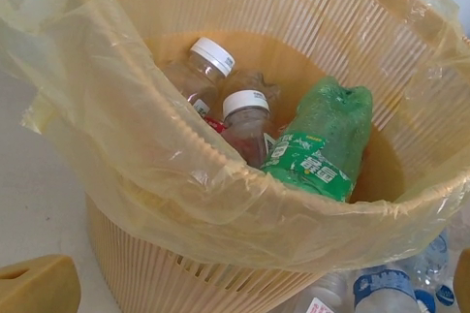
Input: What's the forward offset of the green bottle at pixel (316, 157) from the fingertips along the tool axis? A rough figure will do.
Output: Approx. 139mm.
Input: Distance from the end of the fingers to the thin wrinkled yellow bag at pixel (101, 9), please. A rough figure will do.
Output: It's 106mm.
Input: Sideways adjustment for the green bottle at pixel (316, 157)? A rough figure will do.
Output: That's 34mm to the right.
